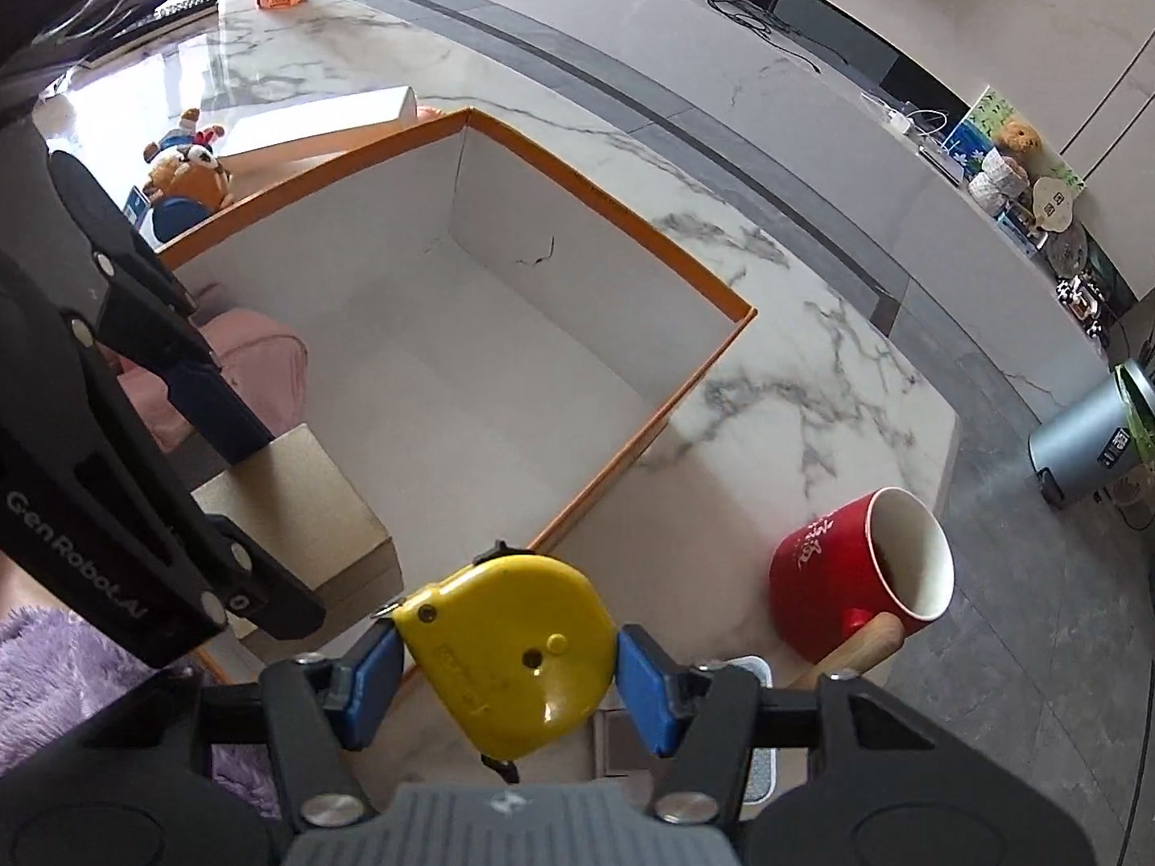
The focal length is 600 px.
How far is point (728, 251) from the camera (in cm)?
45.2
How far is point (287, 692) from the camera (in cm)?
8.2
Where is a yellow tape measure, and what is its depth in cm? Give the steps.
Pixel: (514, 641)
Edge pixels: (437, 694), (598, 597)
Apparent span = √((598 − 437)² + (694 − 597)²) = 188 px
True span ≈ 3.8 cm
Depth = focal length × true span / apparent span = 600 × 3.8 / 188 = 12.1 cm
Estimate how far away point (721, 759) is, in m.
0.067
